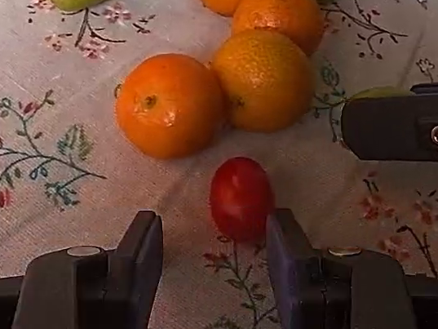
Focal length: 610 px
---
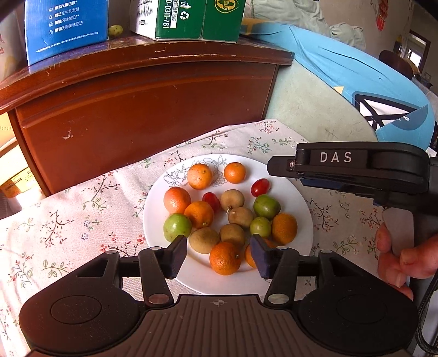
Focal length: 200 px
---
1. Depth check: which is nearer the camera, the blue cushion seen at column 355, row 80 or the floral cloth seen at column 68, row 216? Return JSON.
{"estimate": "floral cloth"}
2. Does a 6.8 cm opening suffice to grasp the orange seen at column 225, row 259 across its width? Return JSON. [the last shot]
{"estimate": true}
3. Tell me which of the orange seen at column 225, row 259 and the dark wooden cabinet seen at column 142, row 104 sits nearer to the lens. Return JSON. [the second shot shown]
{"estimate": "orange"}
